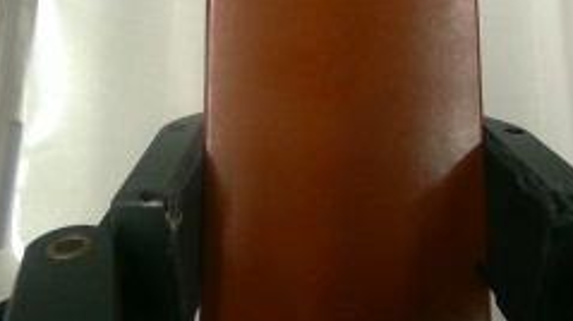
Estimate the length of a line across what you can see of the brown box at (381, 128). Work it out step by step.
Real size ≈ 4.1 cm
Endpoints: (207, 128), (480, 128)
Apparent size = 480 − 207 = 273 px
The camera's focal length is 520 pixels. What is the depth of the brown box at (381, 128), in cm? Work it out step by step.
Depth = focal length × real size ÷ apparent size = 520 × 4.1 ÷ 273 = 7.8 cm
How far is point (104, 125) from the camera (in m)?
0.147
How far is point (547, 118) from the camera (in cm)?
16.9
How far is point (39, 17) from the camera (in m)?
0.151
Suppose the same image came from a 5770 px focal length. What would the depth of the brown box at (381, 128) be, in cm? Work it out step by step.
Depth = focal length × real size ÷ apparent size = 5770 × 4.1 ÷ 273 = 86.7 cm
